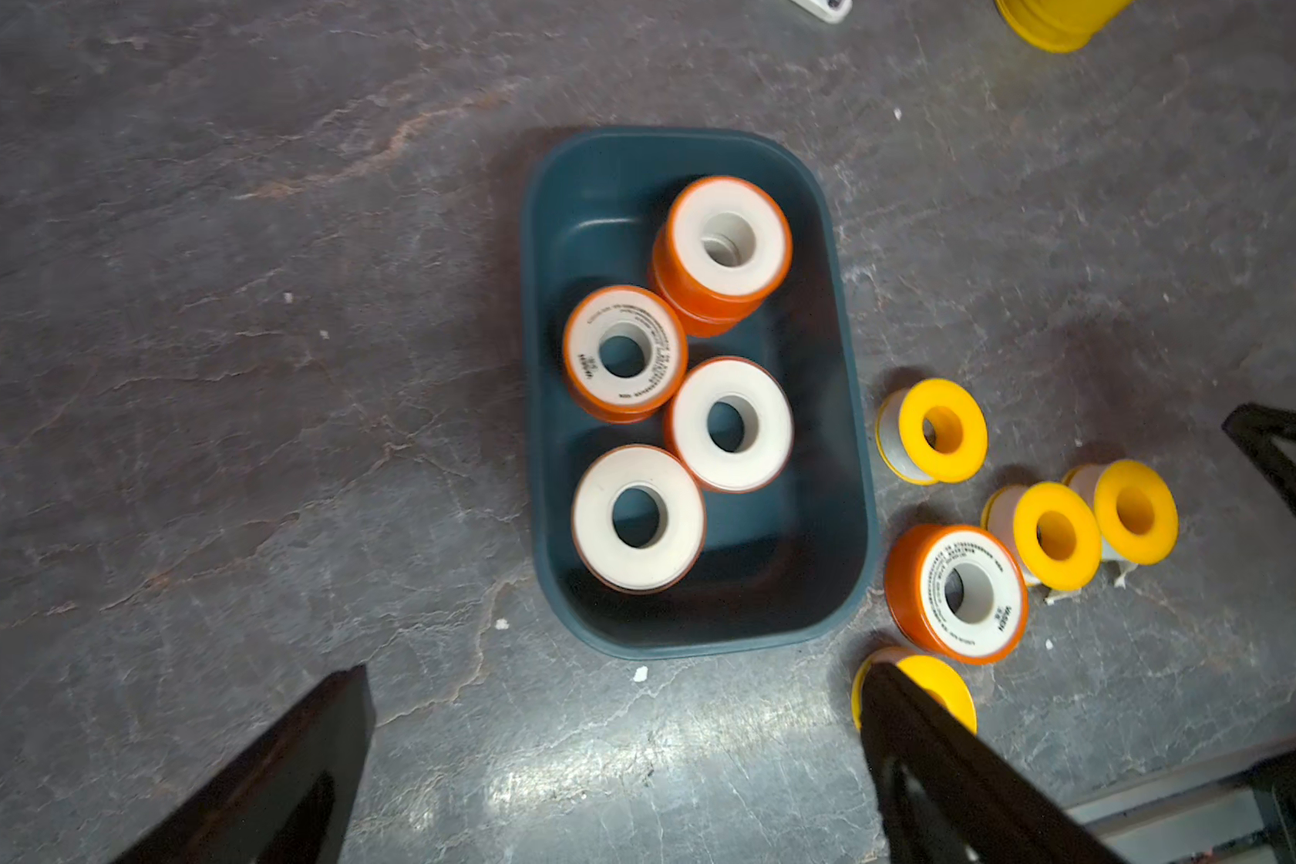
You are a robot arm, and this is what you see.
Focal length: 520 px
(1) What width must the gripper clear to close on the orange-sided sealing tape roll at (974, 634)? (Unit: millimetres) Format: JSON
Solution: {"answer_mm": 77}
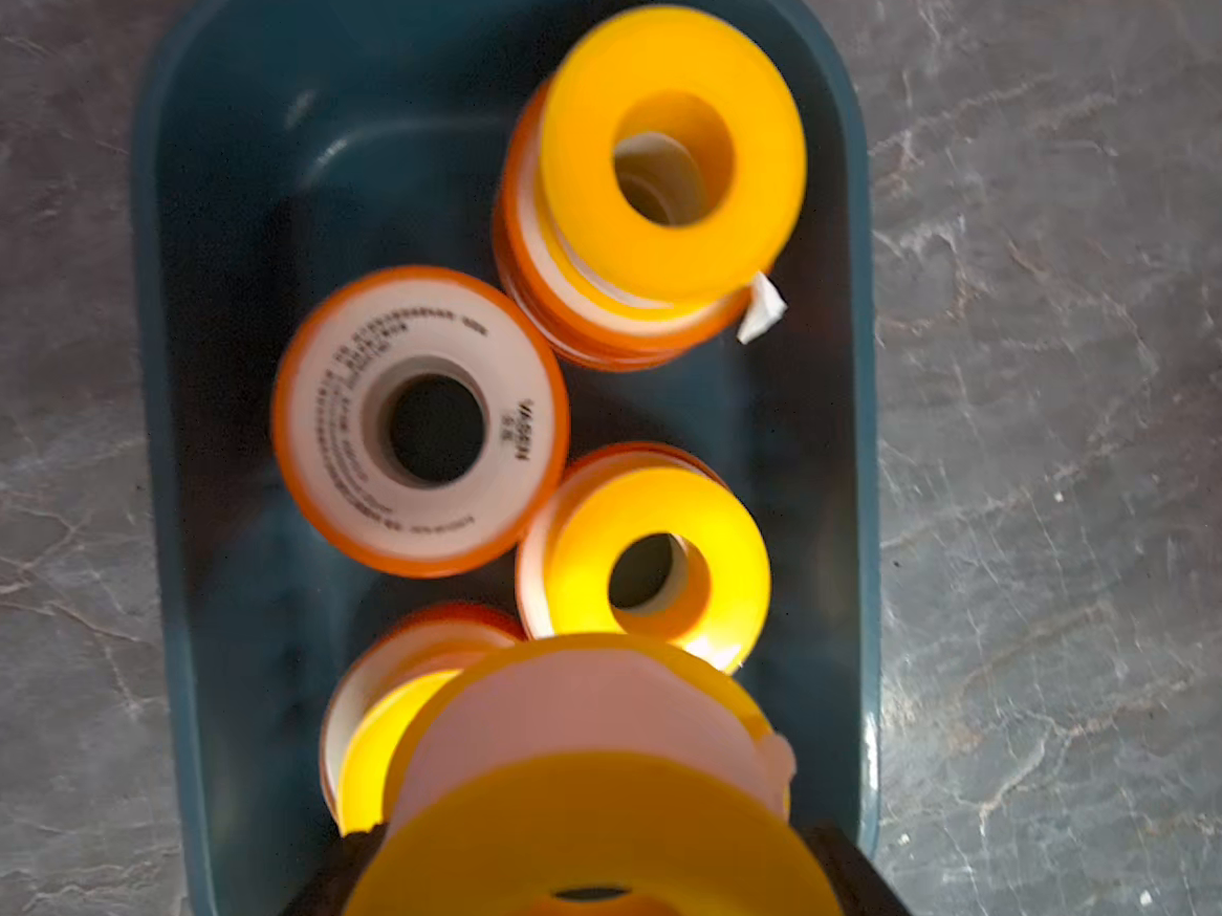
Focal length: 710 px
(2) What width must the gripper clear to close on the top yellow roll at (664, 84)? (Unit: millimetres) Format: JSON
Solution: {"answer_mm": 58}
